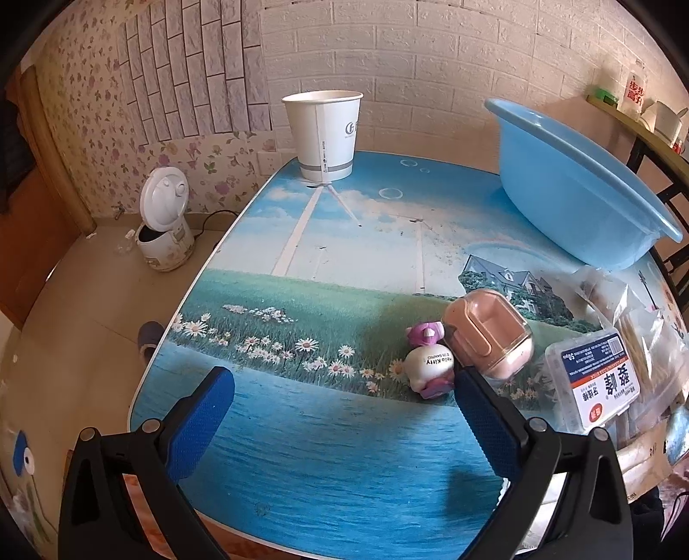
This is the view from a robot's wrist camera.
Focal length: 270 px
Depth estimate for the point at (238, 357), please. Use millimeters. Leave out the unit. 128
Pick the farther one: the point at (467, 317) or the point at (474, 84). point at (474, 84)
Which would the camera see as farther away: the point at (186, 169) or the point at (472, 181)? point at (186, 169)
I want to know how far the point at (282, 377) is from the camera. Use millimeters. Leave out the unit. 122
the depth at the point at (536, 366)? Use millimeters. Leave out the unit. 118
